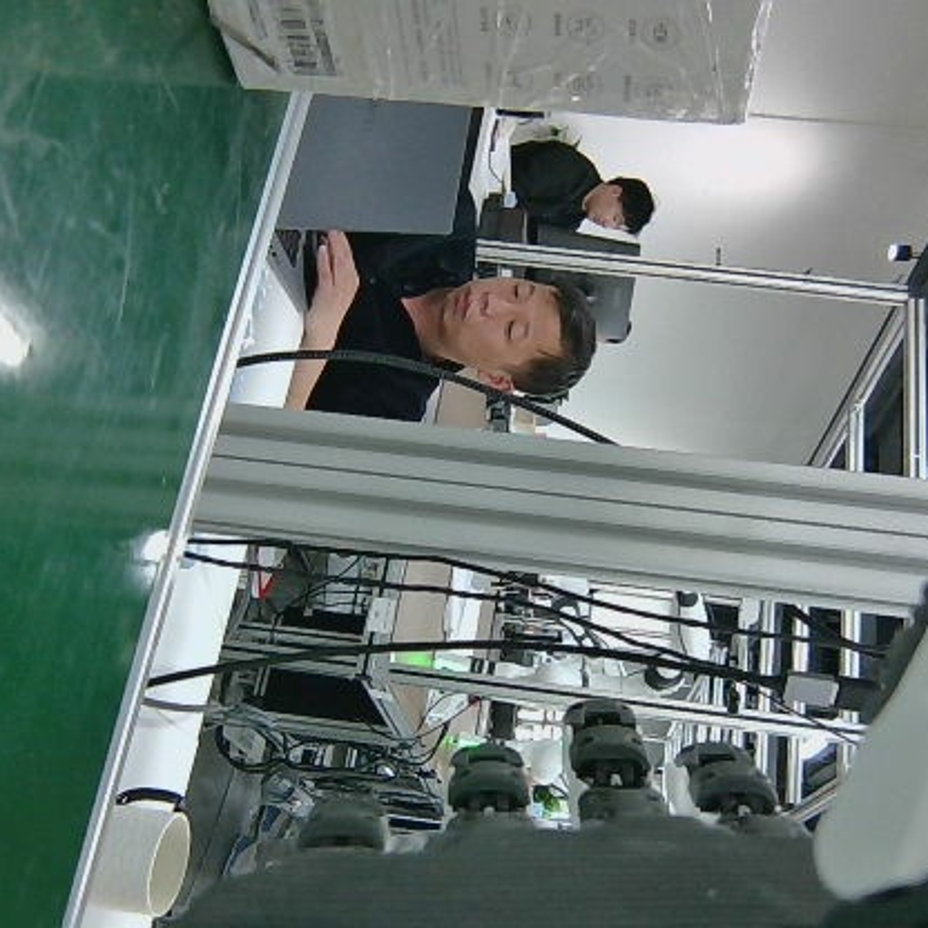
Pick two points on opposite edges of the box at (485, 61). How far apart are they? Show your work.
Actual span ≈ 15.1 cm
Edges: (233, 61), (755, 61)
Span in the image = 755 − 233 = 522 px
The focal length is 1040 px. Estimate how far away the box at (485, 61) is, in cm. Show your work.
Depth = focal length × actual span / span in the image = 1040 × 15.1 / 522 = 30.1 cm
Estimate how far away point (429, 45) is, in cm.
28.6
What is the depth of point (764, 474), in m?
0.548
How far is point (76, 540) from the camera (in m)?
0.260
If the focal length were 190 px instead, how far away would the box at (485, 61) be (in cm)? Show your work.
Depth = focal length × actual span / span in the image = 190 × 15.1 / 522 = 5.5 cm
